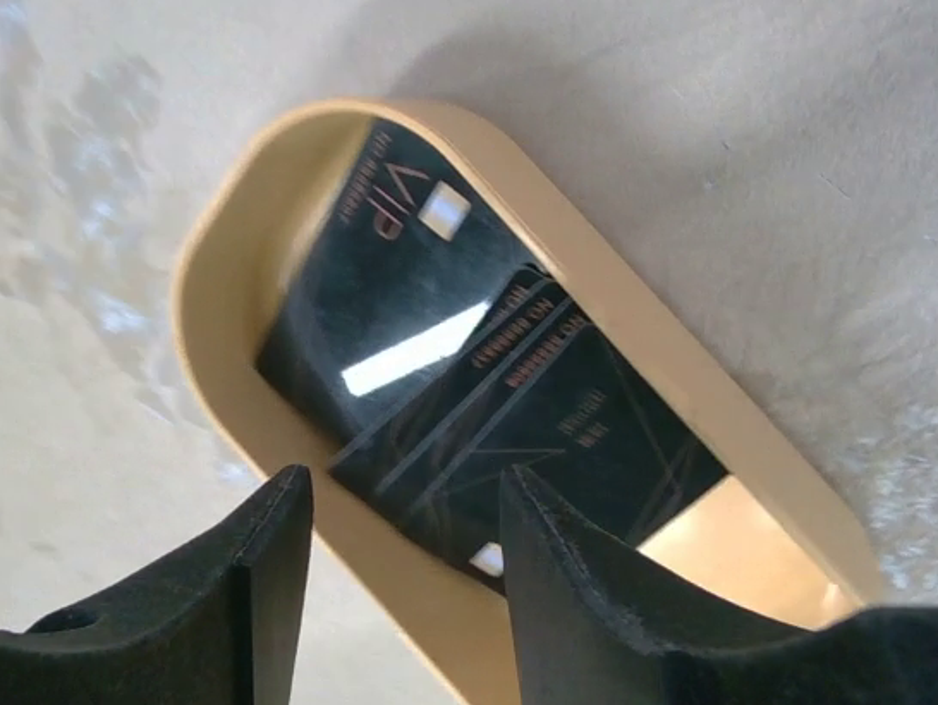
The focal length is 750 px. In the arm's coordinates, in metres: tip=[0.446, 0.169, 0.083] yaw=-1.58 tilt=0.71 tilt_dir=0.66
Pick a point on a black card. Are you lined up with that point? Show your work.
Black card: pixel (588, 427)
Where the gripper would land if lowered vertically: (493, 408)
Offset right in the image ≈ 0.022 m
Offset up in the image ≈ -0.004 m
Image right, in the arm's axes = (cos(yaw), sin(yaw)) = (cos(-1.58), sin(-1.58)) = (-0.009, -1.000)
Image up, in the arm's axes = (-sin(yaw), cos(yaw)) = (1.000, -0.009)
Move = offset right × image right + offset up × image up = 0.022 × (-0.009, -1.000) + (-0.004) × (1.000, -0.009) = (-0.004, -0.022) m
New position = tip + move = (0.446, 0.169) + (-0.004, -0.022) = (0.442, 0.147) m
Length of the move = √((-0.004)² + (-0.022)²) = 0.022 m
Lined up (within 0.02 m)? 0.022 ≥ 0.02, so no
